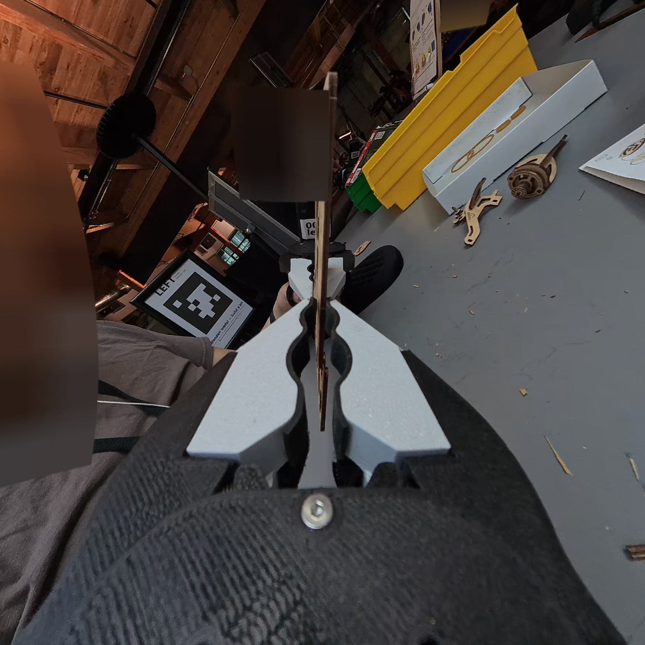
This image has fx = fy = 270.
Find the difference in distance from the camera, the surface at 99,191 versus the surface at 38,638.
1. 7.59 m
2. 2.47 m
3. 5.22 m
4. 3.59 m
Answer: 4. 3.59 m
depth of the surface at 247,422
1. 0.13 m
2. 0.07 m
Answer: 2. 0.07 m
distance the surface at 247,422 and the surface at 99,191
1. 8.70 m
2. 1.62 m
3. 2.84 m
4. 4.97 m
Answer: 4. 4.97 m
